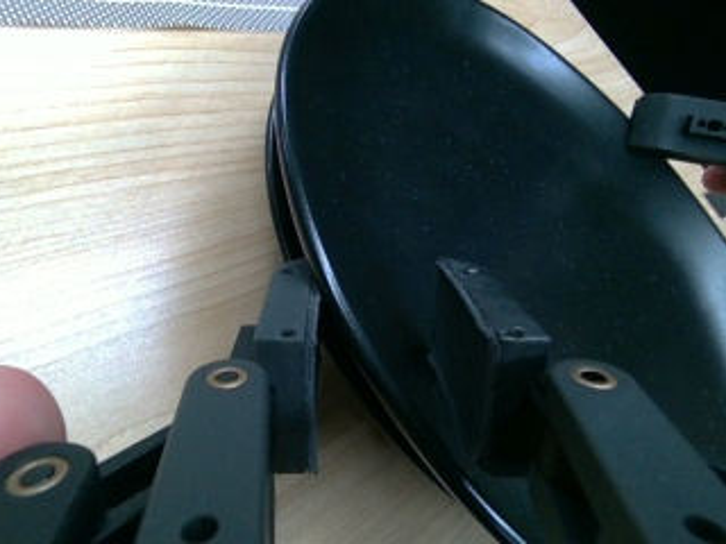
[request] Estimate the camera's range to the spot at (536, 420). Roughly is fine. Tell me briefly.
[reply] I'd estimate 7 cm.
[request] Which is nearer to the camera, would you say: the spot at (132, 334) or the spot at (323, 78)? Tell me briefly.
[reply] The spot at (132, 334) is the nearer one.
[request] What's the straight distance from the spot at (121, 193) over to the spot at (30, 325)? Roughly is fine. Tell me briefly.
[reply] The distance is about 4 cm.
